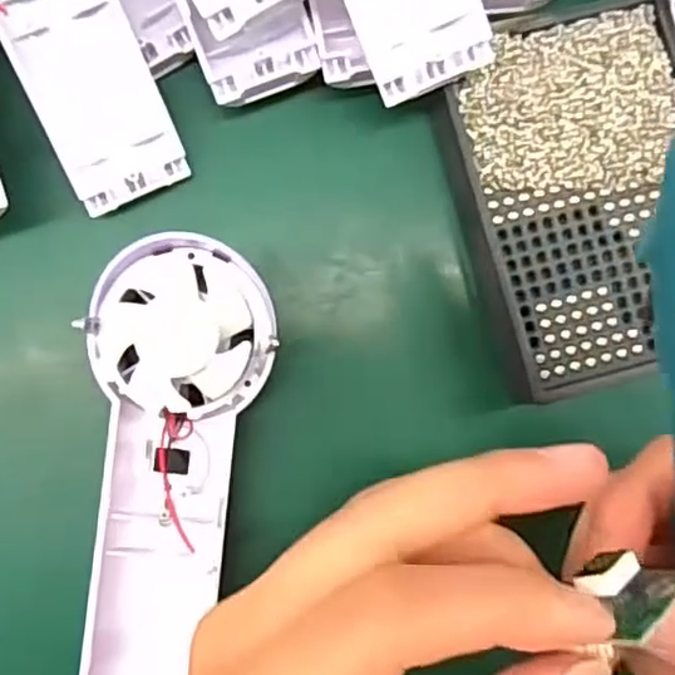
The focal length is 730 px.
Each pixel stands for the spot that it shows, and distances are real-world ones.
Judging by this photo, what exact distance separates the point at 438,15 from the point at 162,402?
167 mm

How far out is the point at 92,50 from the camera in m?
0.26

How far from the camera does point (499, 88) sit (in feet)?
0.89

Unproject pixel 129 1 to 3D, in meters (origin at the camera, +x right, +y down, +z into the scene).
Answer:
(-0.082, -0.132, 0.271)

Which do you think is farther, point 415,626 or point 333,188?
point 333,188

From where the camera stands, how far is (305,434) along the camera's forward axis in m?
0.28

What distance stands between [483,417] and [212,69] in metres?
0.17

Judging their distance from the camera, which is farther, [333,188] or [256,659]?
[333,188]

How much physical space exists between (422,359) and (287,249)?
2.69 inches

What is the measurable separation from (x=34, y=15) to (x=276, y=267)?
12.8 centimetres

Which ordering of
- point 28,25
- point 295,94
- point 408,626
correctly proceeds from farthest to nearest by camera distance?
point 295,94 > point 28,25 > point 408,626

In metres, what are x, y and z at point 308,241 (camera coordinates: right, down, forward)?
(-0.013, -0.039, 0.289)

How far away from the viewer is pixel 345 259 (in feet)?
0.95

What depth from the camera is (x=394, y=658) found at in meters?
0.15

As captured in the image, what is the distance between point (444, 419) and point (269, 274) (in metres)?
0.09

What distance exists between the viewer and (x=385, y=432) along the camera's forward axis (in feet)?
0.96

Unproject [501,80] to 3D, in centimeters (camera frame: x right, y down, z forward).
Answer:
(5.9, -9.6, 27.1)

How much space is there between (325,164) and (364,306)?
0.193 feet

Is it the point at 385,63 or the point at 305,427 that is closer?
the point at 385,63

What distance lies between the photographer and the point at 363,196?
291 mm

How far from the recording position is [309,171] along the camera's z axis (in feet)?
0.95

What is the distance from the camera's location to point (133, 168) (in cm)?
26.6

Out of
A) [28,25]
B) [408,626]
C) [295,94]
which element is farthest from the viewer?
[295,94]
